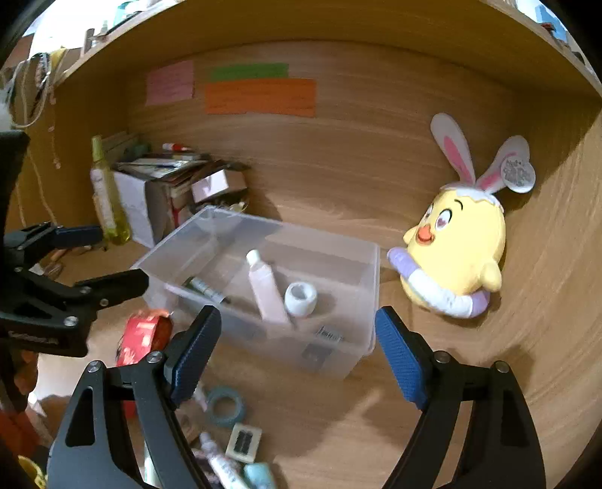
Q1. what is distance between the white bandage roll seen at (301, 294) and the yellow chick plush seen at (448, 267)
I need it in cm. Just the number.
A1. 18

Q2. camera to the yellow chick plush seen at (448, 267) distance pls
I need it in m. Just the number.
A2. 0.23

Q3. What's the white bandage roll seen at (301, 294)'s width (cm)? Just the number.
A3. 4

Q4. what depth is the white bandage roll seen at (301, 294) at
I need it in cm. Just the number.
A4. 29

